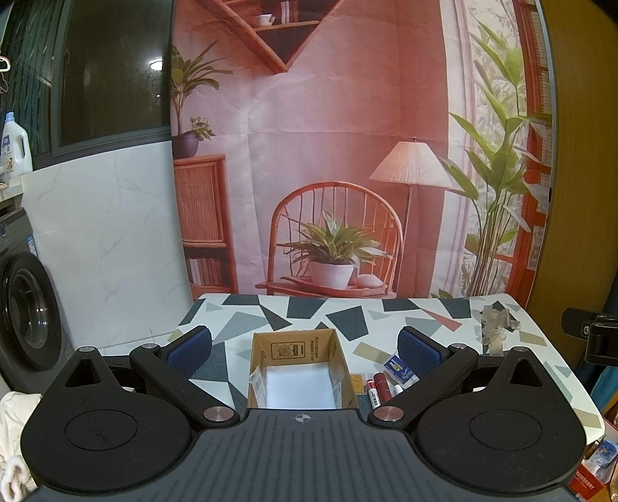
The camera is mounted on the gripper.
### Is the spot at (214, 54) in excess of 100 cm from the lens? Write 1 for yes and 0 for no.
0

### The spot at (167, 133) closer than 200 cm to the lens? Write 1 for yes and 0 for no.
1

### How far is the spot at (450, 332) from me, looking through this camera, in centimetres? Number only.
60.8

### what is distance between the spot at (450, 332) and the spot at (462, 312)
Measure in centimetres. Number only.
10.4

